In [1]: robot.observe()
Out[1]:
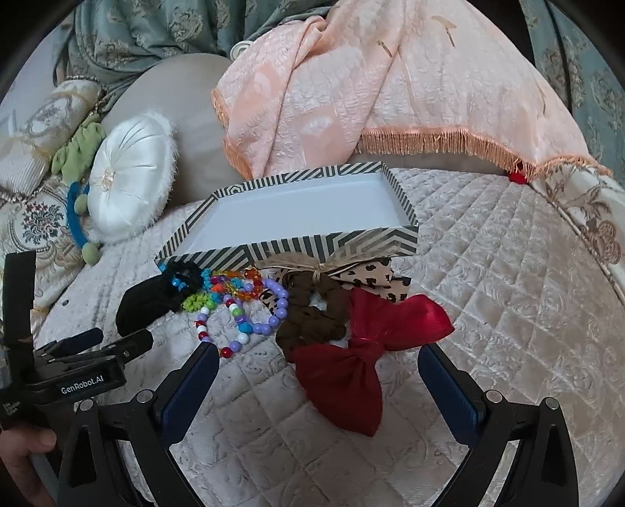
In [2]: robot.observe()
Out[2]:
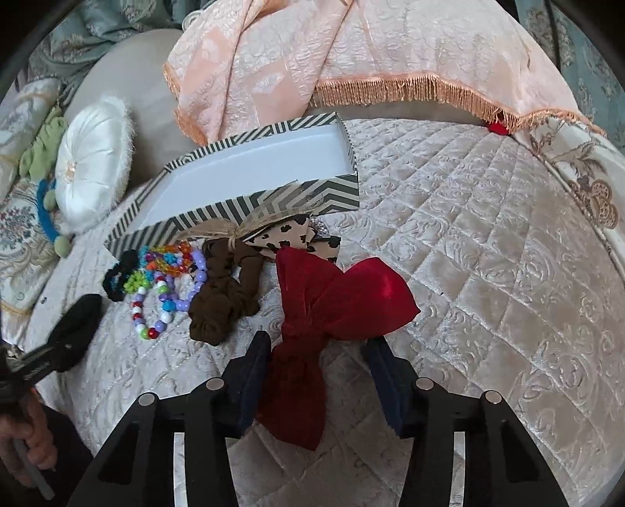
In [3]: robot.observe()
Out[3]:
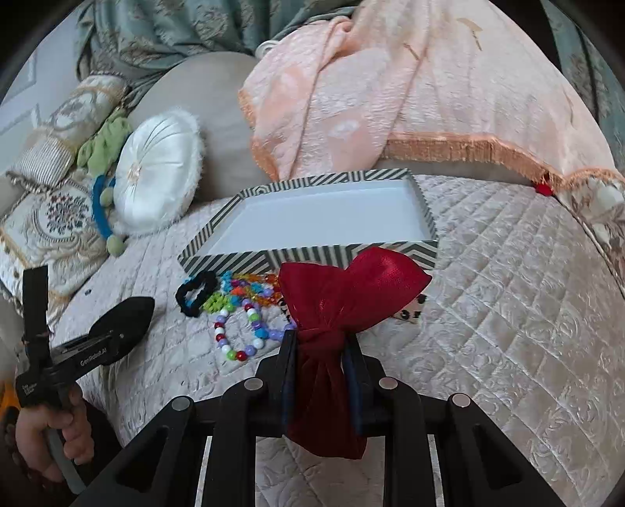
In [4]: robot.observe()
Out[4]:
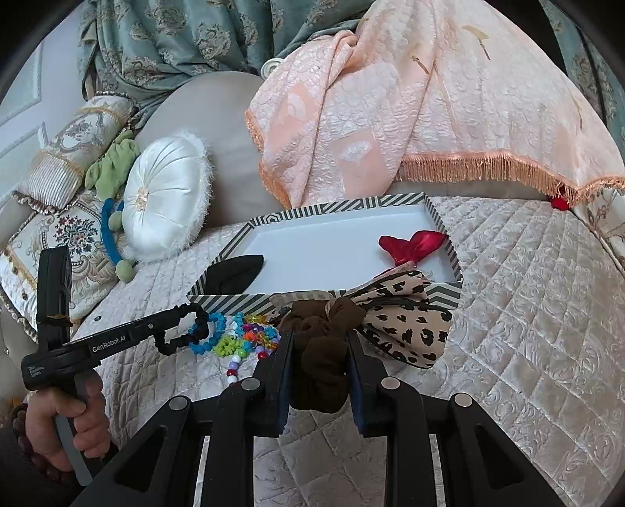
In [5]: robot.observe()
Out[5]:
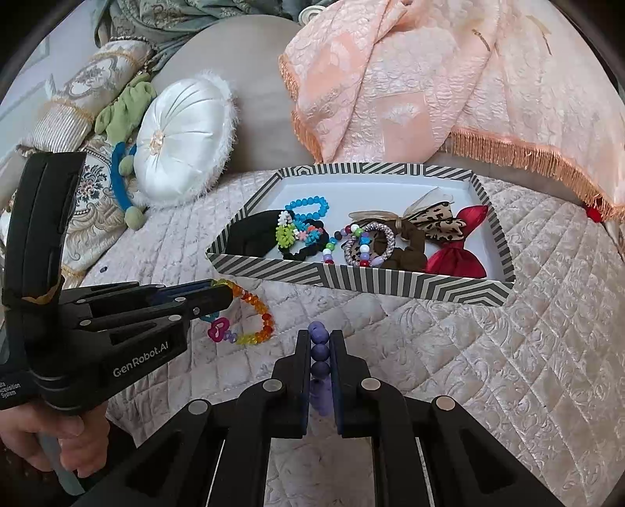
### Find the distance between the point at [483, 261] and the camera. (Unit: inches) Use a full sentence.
Looking through the camera, the point at [483, 261] is about 8.5 inches away.

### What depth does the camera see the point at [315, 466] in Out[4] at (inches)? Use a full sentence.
The z-distance from the camera to the point at [315, 466] in Out[4] is 5.0 inches.

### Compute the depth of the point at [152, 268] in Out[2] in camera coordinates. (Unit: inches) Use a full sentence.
The photo places the point at [152, 268] in Out[2] at a depth of 7.9 inches.

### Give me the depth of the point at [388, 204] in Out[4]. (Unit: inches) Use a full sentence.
The distance between the lens and the point at [388, 204] in Out[4] is 14.9 inches.

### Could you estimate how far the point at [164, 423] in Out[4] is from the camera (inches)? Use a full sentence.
The distance from the camera to the point at [164, 423] in Out[4] comes out to 2.1 inches.

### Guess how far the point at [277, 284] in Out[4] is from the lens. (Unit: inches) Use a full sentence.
Judging by eye, the point at [277, 284] in Out[4] is 12.5 inches from the camera.

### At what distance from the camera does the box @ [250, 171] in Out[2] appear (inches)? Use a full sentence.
The distance from the camera to the box @ [250, 171] in Out[2] comes out to 12.0 inches.

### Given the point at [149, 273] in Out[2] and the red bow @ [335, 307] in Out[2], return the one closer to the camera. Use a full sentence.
From the camera's viewpoint, the closer of the point at [149, 273] in Out[2] and the red bow @ [335, 307] in Out[2] is the red bow @ [335, 307] in Out[2].

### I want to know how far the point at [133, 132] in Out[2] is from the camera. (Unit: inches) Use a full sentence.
The estimated depth of the point at [133, 132] in Out[2] from the camera is 15.2 inches.

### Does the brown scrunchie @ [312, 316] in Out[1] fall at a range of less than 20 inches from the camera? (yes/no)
yes

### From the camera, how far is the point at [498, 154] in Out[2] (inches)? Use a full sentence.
The point at [498, 154] in Out[2] appears at a camera distance of 9.4 inches.

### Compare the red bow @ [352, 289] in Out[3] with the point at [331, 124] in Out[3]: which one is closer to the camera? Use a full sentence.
Between the red bow @ [352, 289] in Out[3] and the point at [331, 124] in Out[3], the one more in the foreground is the red bow @ [352, 289] in Out[3].

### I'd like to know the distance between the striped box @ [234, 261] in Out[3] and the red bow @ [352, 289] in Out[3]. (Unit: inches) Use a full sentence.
The Euclidean distance from the striped box @ [234, 261] in Out[3] to the red bow @ [352, 289] in Out[3] measures 7.6 inches.

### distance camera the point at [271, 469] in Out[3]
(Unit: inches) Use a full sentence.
The point at [271, 469] in Out[3] sits 4.6 inches from the camera.

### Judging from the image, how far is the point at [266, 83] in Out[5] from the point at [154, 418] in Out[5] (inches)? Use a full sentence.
Measured point to point, the point at [266, 83] in Out[5] and the point at [154, 418] in Out[5] are 25.2 inches apart.

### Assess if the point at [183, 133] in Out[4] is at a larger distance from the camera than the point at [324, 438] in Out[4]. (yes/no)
yes

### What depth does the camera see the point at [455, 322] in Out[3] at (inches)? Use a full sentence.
The z-distance from the camera to the point at [455, 322] in Out[3] is 6.9 inches.

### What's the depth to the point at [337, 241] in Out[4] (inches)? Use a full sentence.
The point at [337, 241] in Out[4] is at a depth of 14.3 inches.

